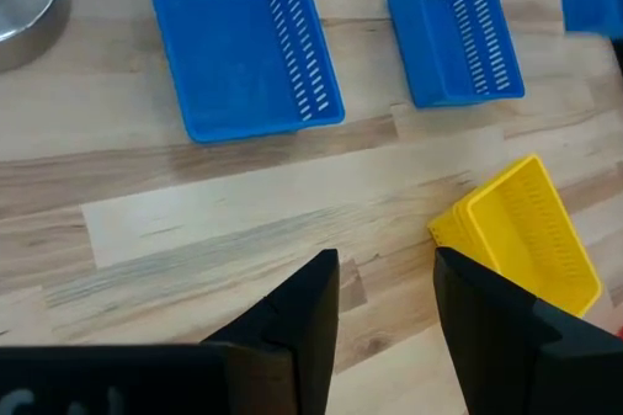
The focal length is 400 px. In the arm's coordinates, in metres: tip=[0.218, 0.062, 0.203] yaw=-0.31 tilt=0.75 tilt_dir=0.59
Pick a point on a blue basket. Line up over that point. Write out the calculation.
Blue basket: pixel (238, 16)
Going straight down, the gripper lands at: (218, 278)
Gap right in the picture ~ 0.001 m
Gap up in the picture ~ 0.211 m
Picture right, in the arm's axes = (cos(yaw), sin(yaw)) = (cos(-0.31), sin(-0.31)) = (0.952, -0.305)
Picture up, in the arm's axes = (-sin(yaw), cos(yaw)) = (0.305, 0.952)
Move = gap right * picture right + gap up * picture up = 0.001 * (0.952, -0.305) + 0.211 * (0.305, 0.952) = (0.065, 0.201) m
Target = tip + move = (0.218, 0.062) + (0.065, 0.201) = (0.283, 0.263) m
Length of the move = sqrt(0.065**2 + 0.201**2) = 0.211 m
Lined up already (within 0.02 m)? 0.211 >= 0.02, so no
